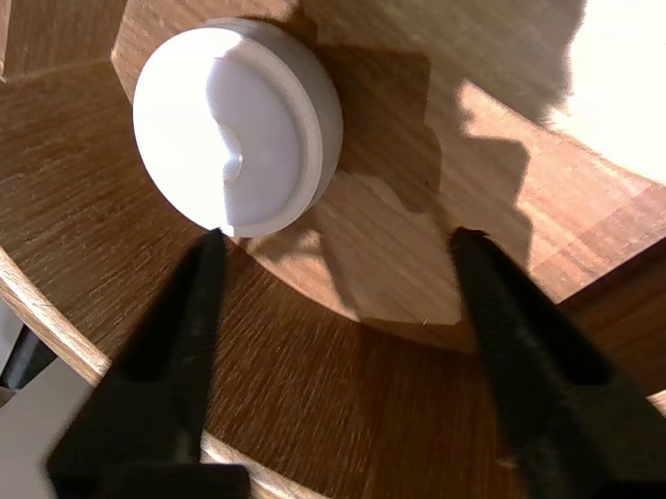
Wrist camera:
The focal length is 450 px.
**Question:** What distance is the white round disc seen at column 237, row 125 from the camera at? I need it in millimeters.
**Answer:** 150 mm

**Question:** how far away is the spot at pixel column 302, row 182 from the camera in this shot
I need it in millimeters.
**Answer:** 157 mm

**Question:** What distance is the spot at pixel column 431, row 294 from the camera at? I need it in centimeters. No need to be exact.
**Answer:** 23 cm

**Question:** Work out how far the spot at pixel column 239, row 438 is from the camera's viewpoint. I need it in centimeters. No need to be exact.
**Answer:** 18 cm

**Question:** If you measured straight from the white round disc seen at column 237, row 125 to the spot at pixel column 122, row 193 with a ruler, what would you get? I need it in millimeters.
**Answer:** 90 mm

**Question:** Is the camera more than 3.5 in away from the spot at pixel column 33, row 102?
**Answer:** Yes

